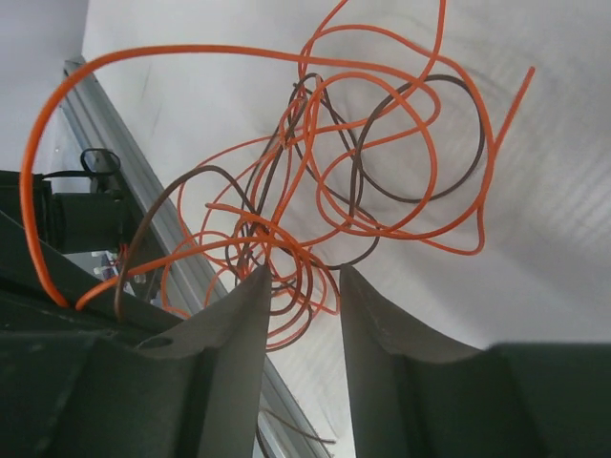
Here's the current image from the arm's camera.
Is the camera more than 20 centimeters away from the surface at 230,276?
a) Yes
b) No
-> a
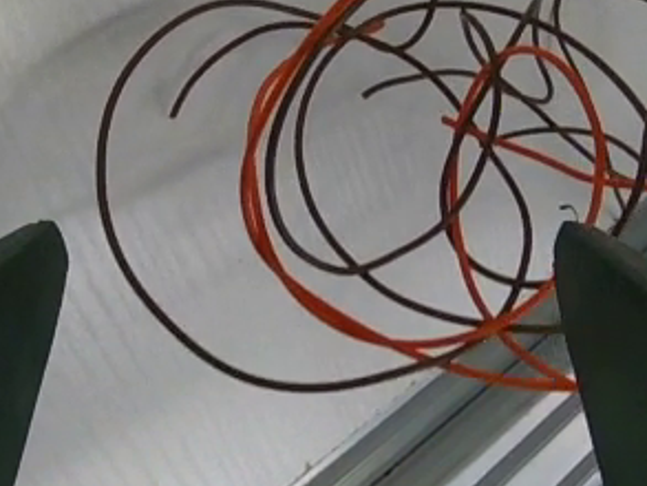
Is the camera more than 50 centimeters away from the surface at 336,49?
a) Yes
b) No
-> b
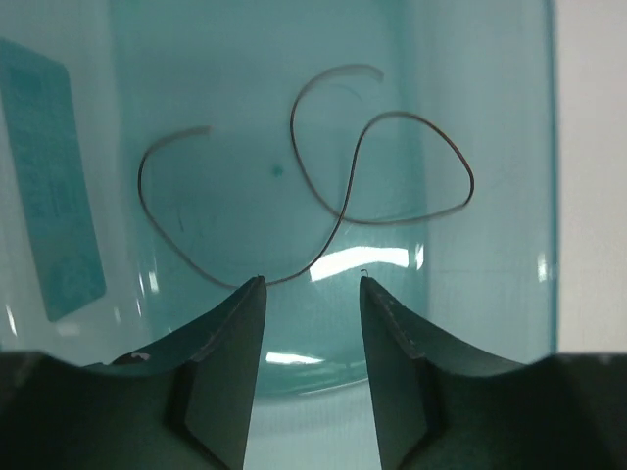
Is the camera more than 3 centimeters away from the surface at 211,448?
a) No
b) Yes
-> b
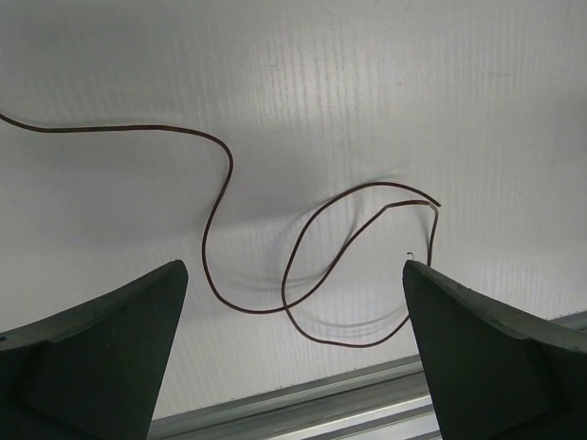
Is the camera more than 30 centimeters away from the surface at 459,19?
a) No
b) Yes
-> a
